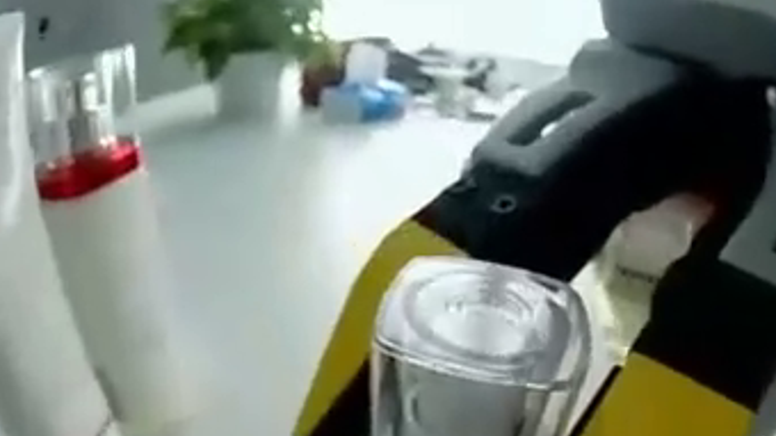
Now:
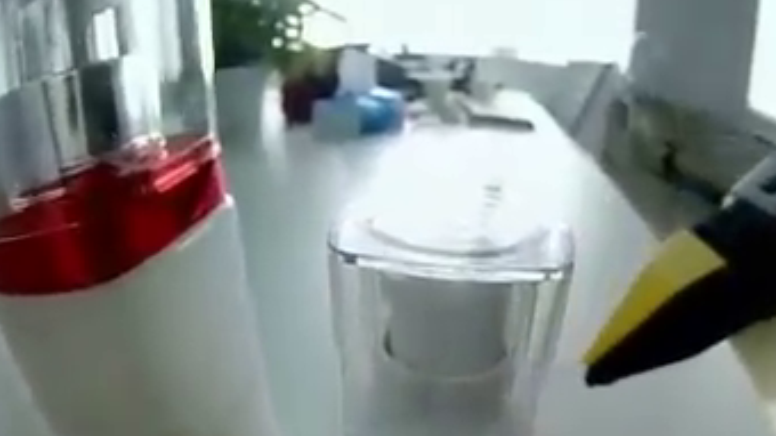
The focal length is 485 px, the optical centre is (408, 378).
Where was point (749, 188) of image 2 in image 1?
[494, 143]
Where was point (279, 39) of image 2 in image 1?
[301, 28]
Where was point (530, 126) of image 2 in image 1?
hidden
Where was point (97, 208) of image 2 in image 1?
[80, 168]
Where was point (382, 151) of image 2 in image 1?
[380, 136]
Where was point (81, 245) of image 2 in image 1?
[72, 182]
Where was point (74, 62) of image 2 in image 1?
[74, 110]
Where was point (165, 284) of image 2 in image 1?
[102, 199]
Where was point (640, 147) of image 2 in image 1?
hidden
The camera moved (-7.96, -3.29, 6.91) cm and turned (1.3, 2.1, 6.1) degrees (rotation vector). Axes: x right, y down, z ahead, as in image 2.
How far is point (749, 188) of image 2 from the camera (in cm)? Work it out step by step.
Match in image 1: (494, 143)
Lens distortion: too large to triangulate
Depth ≈ 10.8 cm
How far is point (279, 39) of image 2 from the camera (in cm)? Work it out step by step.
Match in image 1: (301, 28)
Lens distortion: too large to triangulate
Depth ≈ 65.9 cm
